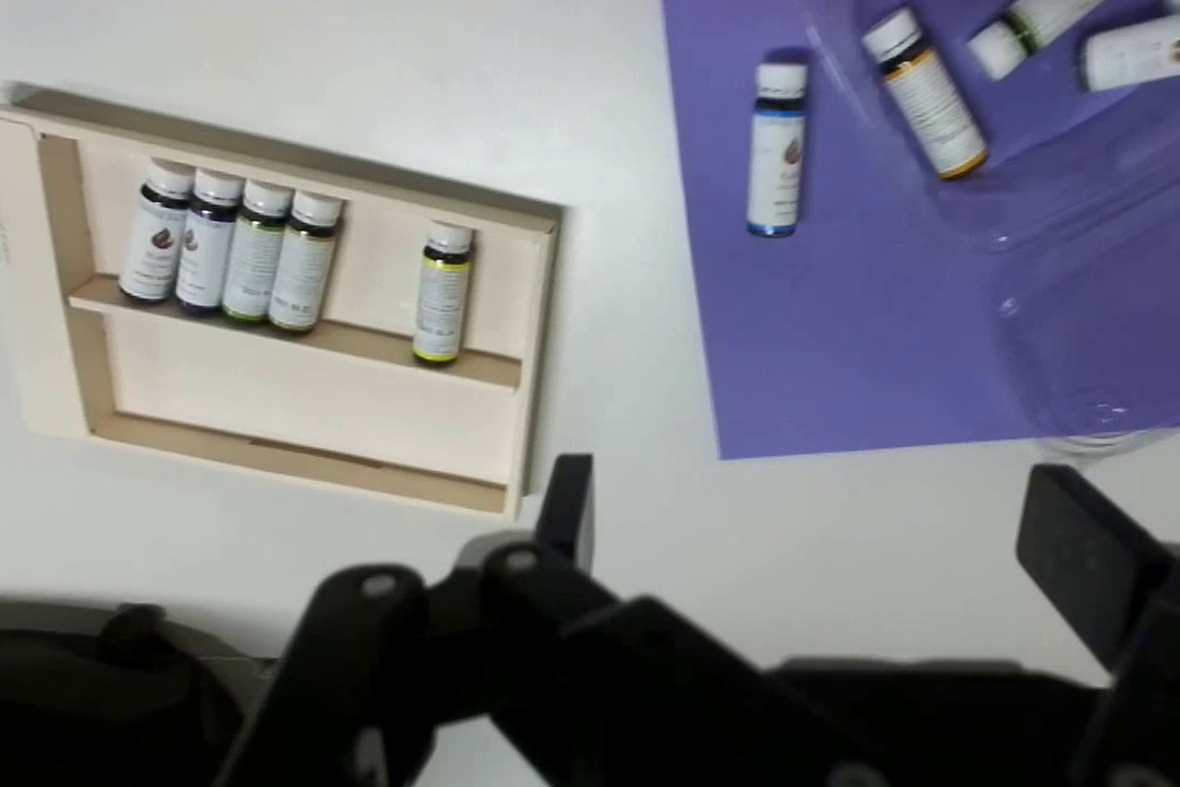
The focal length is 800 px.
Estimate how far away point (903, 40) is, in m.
0.35
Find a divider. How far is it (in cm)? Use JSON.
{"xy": [375, 343], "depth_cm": 44.2}
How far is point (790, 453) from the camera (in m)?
0.47
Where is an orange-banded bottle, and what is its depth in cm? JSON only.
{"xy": [935, 109], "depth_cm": 36.0}
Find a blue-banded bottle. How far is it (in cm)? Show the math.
Pixel: (777, 164)
Opposite edges: (772, 235), (782, 53)
Span in the image = sqrt((782 - 772)**2 + (235 - 53)**2) = 182 px
Physical span ~ 8.2 cm
Depth = focal length * physical span / span in the image = 800 * 8.2 / 182 = 36.0 cm
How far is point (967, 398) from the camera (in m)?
0.45
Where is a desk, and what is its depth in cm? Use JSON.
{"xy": [626, 263], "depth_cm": 42.5}
